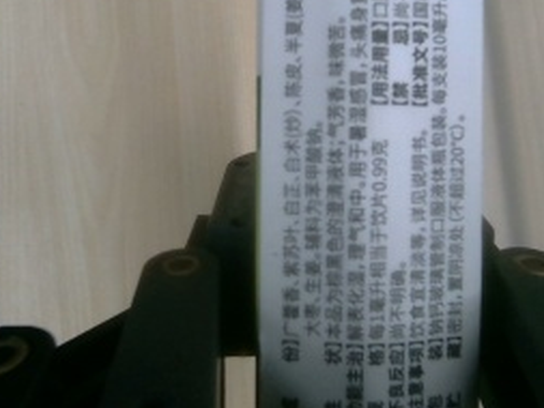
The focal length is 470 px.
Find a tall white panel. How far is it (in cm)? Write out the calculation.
Pixel: (368, 144)
Endpoints: (259, 156), (482, 156)
Apparent size = 482 − 259 = 223 px
Actual size ≈ 3.3 cm
Distance = focal length × actual size ÷ apparent size = 470 × 3.3 ÷ 223 = 7.0 cm
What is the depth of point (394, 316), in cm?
6.6
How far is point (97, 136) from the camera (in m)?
0.27
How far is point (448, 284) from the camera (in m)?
0.07
